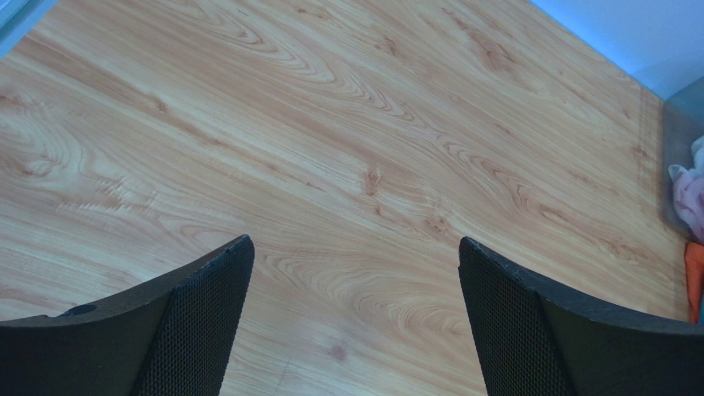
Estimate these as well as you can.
Range to the spot at 285,69? No need to be exact.
~373 mm
How much distance separates the camera from the spot at 643,129? No need to be exact.
~601 mm
Depth to the spot at 264,198, please. No need to be exact.
~330 mm
At what distance from the camera does the spot at 182,135 appear? No need to be exact.
~317 mm
what depth is the spot at 86,73 at
No need to be exact.
~300 mm
If I'm looking through this camera, how far away is the spot at 17,171? No need to be exact.
~265 mm
What's the depth of the spot at 572,227 in this frame? No need to be exact.
~474 mm
